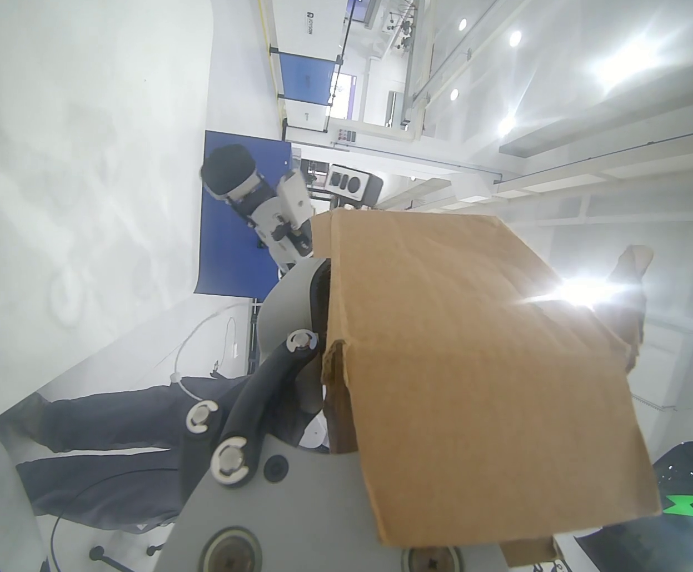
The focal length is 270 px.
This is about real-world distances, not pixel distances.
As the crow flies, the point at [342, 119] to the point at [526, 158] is 144 in.
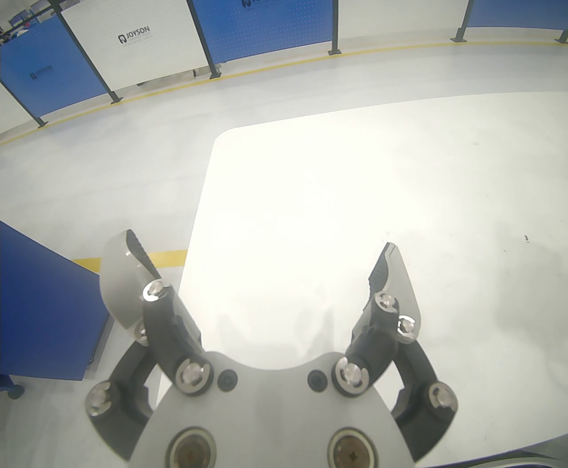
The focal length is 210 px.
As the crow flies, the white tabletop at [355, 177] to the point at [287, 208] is 5 in.
